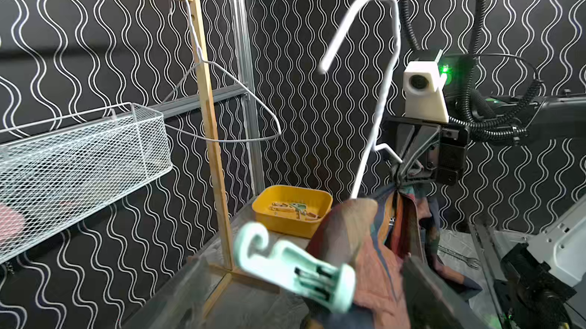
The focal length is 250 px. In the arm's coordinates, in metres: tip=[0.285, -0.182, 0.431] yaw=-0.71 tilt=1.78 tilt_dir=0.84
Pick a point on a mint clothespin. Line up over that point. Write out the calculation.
Mint clothespin: at (319, 281)
Going straight down, the gripper lands at: (306, 272)
Error right in the image: about 0.005 m
Error up in the image: about 0.005 m, ignoring height (the point only appears below the landing spot because of the viewpoint)
Image right, in the arm's axes = (cos(yaw), sin(yaw)) = (cos(-0.71), sin(-0.71)) = (0.758, -0.652)
Image up, in the arm's axes = (-sin(yaw), cos(yaw)) = (0.652, 0.758)
Move = error right * image right + error up * image up = 0.005 * (0.758, -0.652) + 0.005 * (0.652, 0.758) = (0.007, 0.001) m
Goal = tip + move = (0.285, -0.182) + (0.007, 0.001) = (0.292, -0.181) m
Distance to move = sqrt(0.007^2 + 0.001^2) = 0.007 m
Already lined up (within 0.02 m)? 0.007 < 0.02, so yes
